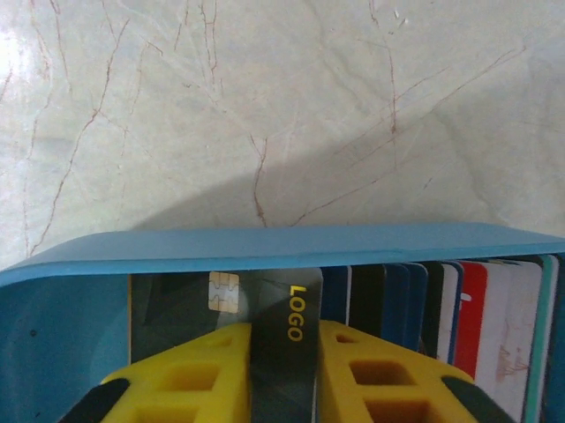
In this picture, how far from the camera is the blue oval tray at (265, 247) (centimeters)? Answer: Looks like 8.2 cm.
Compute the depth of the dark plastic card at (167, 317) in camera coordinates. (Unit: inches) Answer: The camera is 3.8 in from the dark plastic card at (167, 317).
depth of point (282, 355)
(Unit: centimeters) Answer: Approximately 9.2 cm.
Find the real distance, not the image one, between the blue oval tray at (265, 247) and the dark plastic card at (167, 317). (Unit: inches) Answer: 1.5 in or so.
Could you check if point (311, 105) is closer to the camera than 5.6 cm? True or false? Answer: false
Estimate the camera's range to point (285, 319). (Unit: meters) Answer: 0.090 m, roughly.
